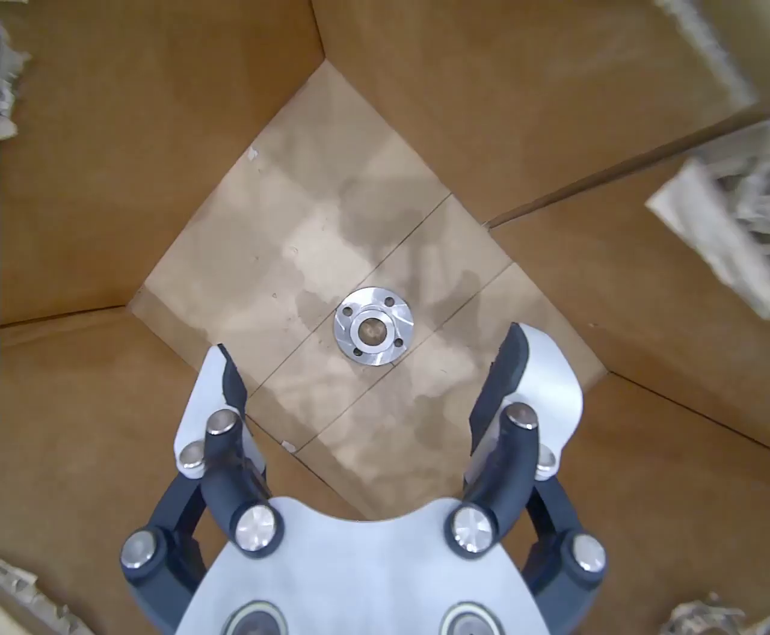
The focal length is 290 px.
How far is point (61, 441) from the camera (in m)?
0.124
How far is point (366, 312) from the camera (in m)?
0.205
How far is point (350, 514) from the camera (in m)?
0.238
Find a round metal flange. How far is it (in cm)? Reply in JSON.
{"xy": [373, 320], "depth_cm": 21.0}
